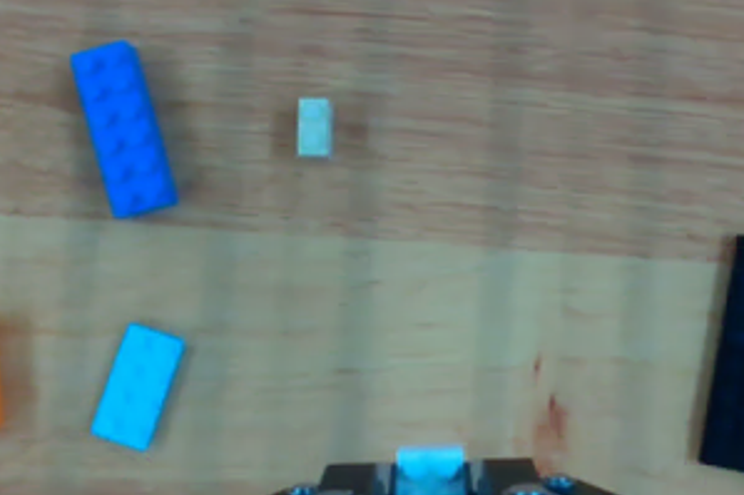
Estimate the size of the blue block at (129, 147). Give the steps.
Actual span ≈ 4.8 cm
Opposite edges: (102, 48), (148, 213)
Apparent span = sqrt((148 - 102)^2 + (213 - 48)^2) = 171 px
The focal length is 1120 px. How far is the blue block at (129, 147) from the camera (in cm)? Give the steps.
Distance = focal length * actual span / apparent span = 1120 * 4.8 / 171 = 31.4 cm
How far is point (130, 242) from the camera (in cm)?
32.4
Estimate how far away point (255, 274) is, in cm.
32.2
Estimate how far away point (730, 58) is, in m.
0.32
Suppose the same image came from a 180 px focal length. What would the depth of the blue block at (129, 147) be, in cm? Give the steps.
Distance = focal length * actual span / apparent span = 180 * 4.8 / 171 = 5.1 cm
